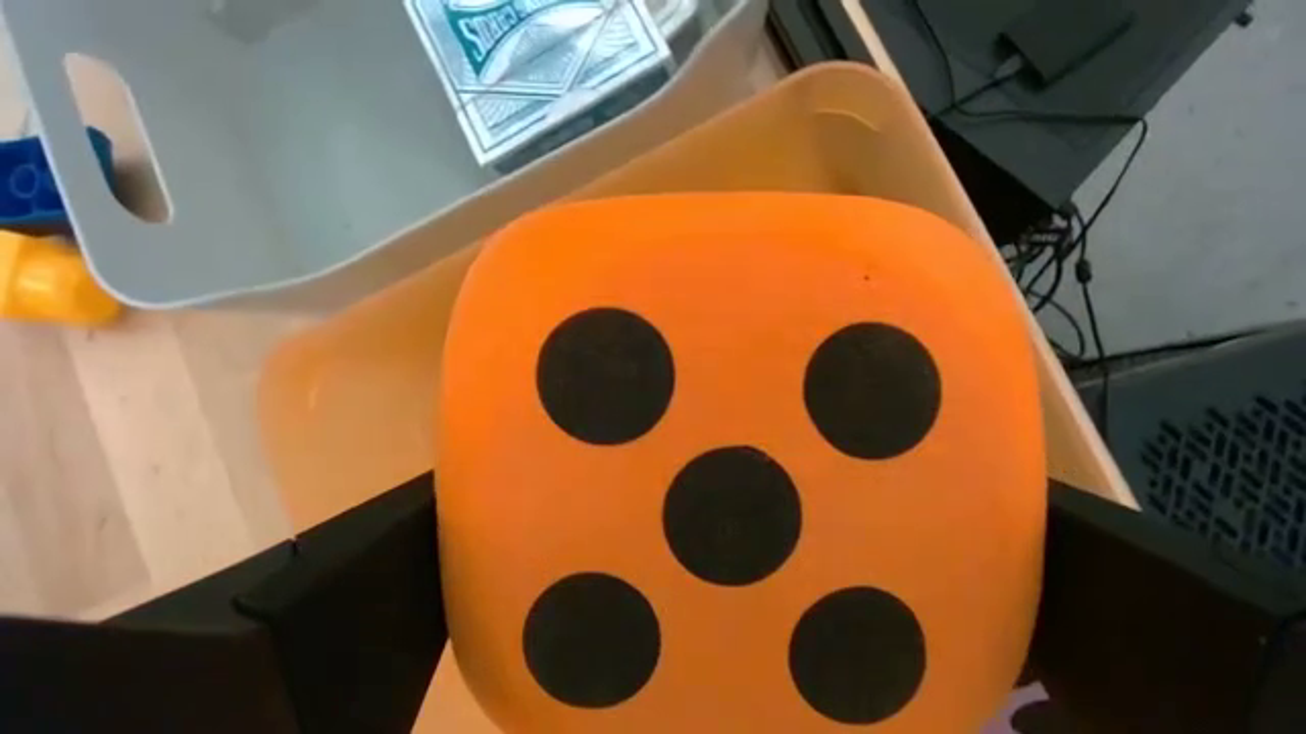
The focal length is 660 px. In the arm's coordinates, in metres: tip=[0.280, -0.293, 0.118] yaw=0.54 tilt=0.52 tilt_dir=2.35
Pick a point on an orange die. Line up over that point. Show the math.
Orange die: at (745, 508)
Where the gripper would land: (719, 482)
Gap right in the image ≈ 0.004 m
Gap up in the image ≈ -0.003 m
Image right, in the arm's axes = (cos(yaw), sin(yaw)) = (cos(0.54), sin(0.54)) = (0.858, 0.514)
Image up, in the arm's axes = (-sin(yaw), cos(yaw)) = (-0.514, 0.858)
Move = gap right × image right + gap up × image up = 0.004 × (0.858, 0.514) + (-0.003) × (-0.514, 0.858) = (0.005, -0.001) m
New position = tip + move = (0.280, -0.293) + (0.005, -0.001) = (0.285, -0.294) m
Length of the move = √(0.005² + (-0.001)²) = 0.005 m
Already lined up (within 0.02 m)? 0.005 < 0.02, so yes
